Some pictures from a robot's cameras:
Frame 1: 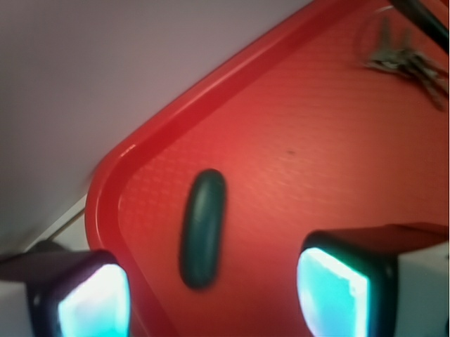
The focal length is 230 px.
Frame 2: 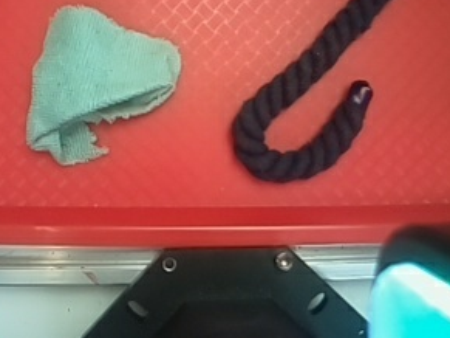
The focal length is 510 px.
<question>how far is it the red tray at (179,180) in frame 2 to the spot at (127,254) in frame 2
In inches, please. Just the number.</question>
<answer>2</answer>
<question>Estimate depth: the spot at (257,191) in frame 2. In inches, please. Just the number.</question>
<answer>12</answer>
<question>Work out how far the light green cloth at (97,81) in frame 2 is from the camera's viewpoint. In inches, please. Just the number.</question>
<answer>11</answer>
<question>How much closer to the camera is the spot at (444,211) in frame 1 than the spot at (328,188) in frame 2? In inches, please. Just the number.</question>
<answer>6</answer>
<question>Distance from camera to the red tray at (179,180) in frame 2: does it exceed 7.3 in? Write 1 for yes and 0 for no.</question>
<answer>1</answer>
